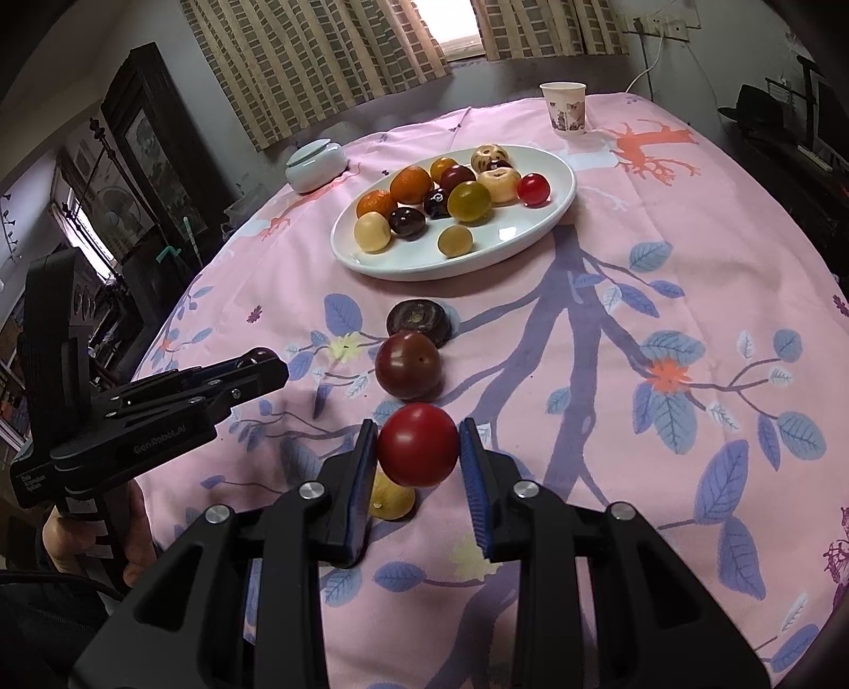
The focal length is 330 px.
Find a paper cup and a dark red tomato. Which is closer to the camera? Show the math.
Paper cup: at (564, 96), depth ≈ 33.5 cm
Dark red tomato: at (419, 439), depth ≈ 11.2 cm
Compare the depths: 11.2 < 33.5
Closer: dark red tomato
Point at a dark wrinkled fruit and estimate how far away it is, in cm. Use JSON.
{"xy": [408, 223], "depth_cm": 29.9}
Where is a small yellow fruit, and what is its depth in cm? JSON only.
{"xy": [393, 501], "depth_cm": 14.6}
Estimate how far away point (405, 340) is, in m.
0.192
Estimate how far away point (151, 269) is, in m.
1.502
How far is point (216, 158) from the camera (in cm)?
131.6
